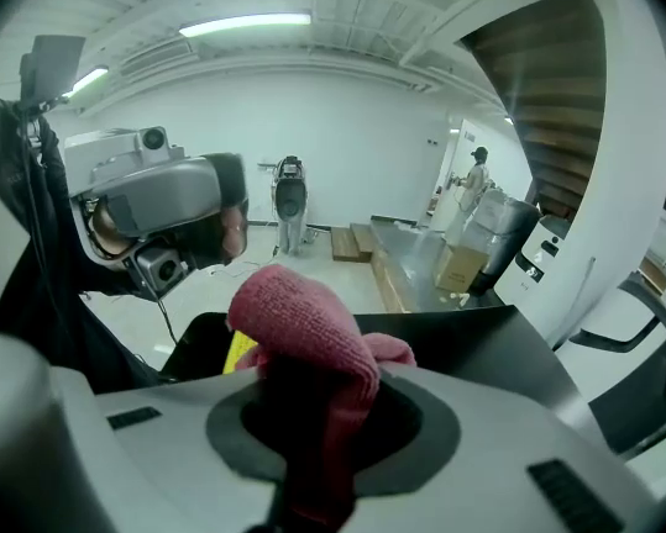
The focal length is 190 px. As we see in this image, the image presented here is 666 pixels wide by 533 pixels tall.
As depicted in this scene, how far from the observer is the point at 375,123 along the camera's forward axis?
2.38 metres

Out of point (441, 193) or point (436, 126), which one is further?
point (441, 193)

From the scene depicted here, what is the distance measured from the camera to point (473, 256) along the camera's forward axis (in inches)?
61.31

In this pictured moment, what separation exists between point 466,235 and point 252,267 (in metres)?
2.62

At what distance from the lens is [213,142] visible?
7.547 ft

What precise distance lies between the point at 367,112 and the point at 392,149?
2.259ft

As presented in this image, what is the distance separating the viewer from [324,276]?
89.33 inches

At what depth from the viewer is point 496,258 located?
1.61 m

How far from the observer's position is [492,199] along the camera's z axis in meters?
1.56

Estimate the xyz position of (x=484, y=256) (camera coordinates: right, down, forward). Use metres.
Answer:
(1.468, -0.099, 1.510)

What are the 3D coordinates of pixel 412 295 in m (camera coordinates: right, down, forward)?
(0.758, 0.280, 1.700)

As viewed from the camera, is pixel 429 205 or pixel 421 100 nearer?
pixel 421 100

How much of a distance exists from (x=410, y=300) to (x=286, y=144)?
271.8 cm

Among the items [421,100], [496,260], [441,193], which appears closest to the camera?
[496,260]

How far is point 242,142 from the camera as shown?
237.6 centimetres

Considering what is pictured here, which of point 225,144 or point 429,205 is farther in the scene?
point 429,205

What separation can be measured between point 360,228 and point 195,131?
3.19m

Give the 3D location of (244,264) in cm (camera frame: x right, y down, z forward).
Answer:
(-112.4, -2.2, 222.4)

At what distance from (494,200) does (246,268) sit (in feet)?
9.60

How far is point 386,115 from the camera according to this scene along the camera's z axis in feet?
7.55

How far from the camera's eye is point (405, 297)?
166.8 cm

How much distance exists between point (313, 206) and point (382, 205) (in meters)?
1.21

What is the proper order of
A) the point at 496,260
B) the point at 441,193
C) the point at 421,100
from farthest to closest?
the point at 441,193 > the point at 421,100 > the point at 496,260
